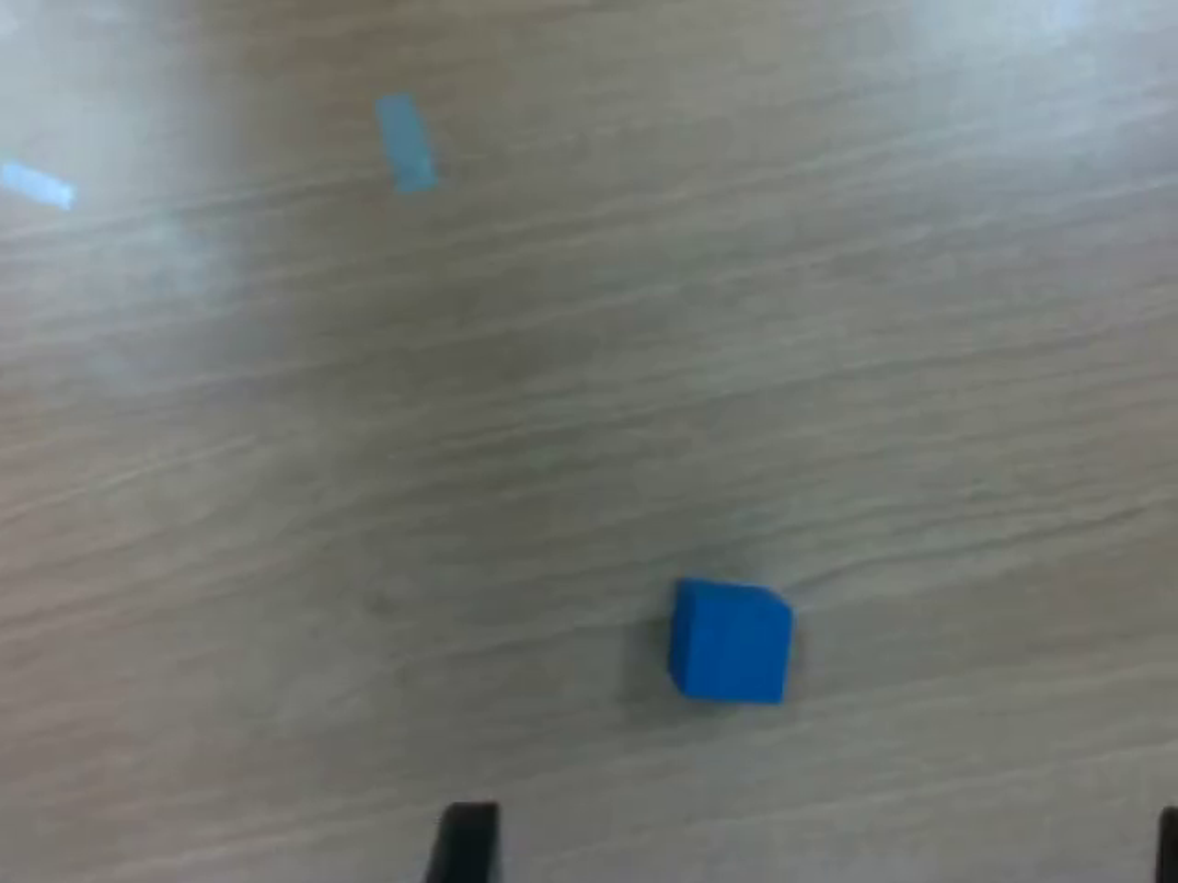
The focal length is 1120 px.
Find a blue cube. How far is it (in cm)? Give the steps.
Position in the image: (729, 630)
Edge pixels: (672, 635), (788, 650)
Size in pixels = sqrt((788 - 672)**2 + (650 - 635)**2) = 117 px
Actual size ~ 3.0 cm
Distance from the camera = focal length * actual size / size in pixels = 1120 * 3.0 / 117 = 28.7 cm
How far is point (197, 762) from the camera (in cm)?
29.9
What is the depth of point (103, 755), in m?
0.30
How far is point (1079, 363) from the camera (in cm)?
30.9
